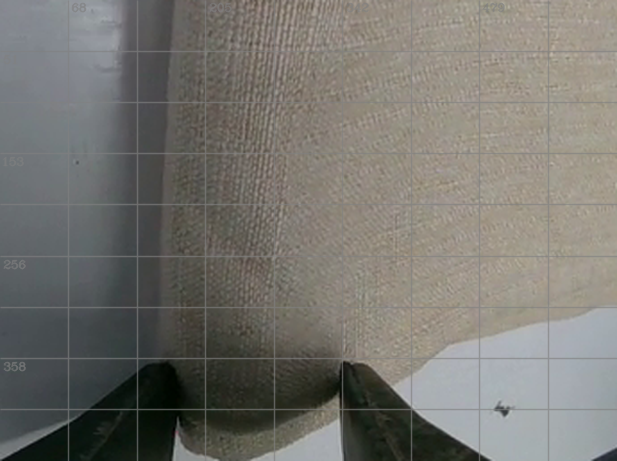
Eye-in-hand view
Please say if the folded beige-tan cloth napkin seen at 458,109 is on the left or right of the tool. It's right for the folded beige-tan cloth napkin seen at 458,109.
